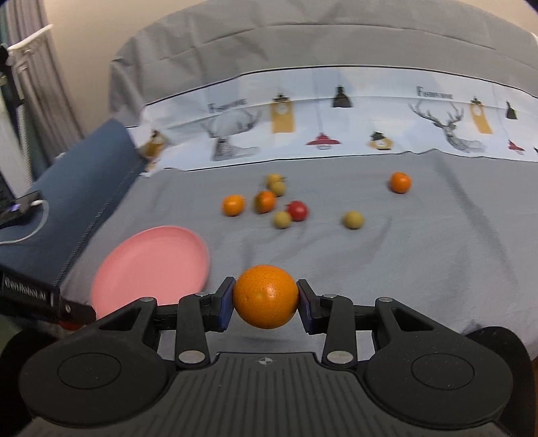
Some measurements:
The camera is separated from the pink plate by 37 centimeters.
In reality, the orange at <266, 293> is 3 centimeters wide.
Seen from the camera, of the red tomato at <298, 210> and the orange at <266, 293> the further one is the red tomato.
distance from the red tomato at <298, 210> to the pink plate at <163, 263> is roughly 23 centimeters
